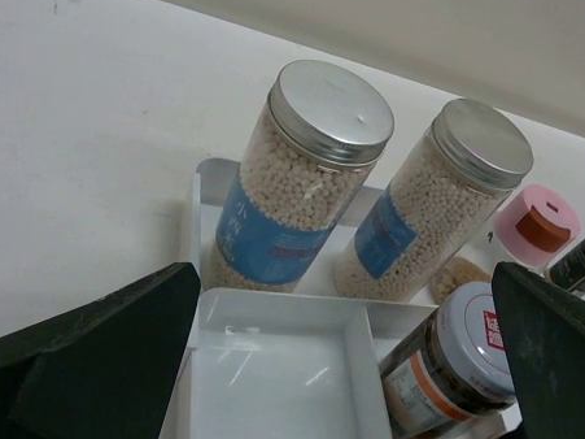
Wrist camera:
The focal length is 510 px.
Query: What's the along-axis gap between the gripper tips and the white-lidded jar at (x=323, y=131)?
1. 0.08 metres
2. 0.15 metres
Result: 1
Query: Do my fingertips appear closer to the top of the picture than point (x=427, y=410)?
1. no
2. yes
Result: 2
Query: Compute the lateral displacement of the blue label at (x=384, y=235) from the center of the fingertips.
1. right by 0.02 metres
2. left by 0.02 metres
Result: 1
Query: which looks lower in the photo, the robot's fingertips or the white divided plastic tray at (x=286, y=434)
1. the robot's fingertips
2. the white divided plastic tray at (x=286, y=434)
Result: 2
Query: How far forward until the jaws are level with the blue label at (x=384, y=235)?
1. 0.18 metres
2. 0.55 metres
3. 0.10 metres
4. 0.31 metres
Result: 3
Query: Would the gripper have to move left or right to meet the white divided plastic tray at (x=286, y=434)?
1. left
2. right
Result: 1
